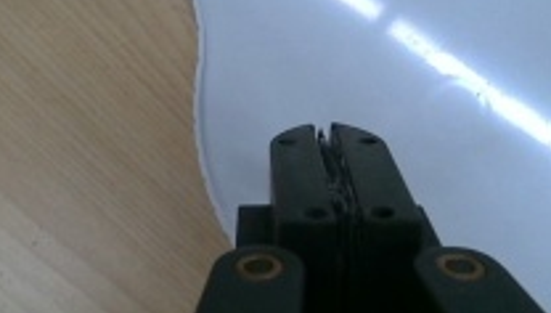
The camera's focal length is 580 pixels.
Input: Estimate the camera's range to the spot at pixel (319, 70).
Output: Somewhere near 19.0 cm.
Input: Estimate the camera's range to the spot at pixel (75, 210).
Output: Somewhere near 21.4 cm.
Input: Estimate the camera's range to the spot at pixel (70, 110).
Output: Somewhere near 21.2 cm.
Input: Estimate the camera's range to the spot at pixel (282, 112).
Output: Somewhere near 19.2 cm.
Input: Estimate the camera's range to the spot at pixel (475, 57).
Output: Somewhere near 18.5 cm.
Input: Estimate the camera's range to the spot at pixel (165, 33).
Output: Somewhere near 20.5 cm.
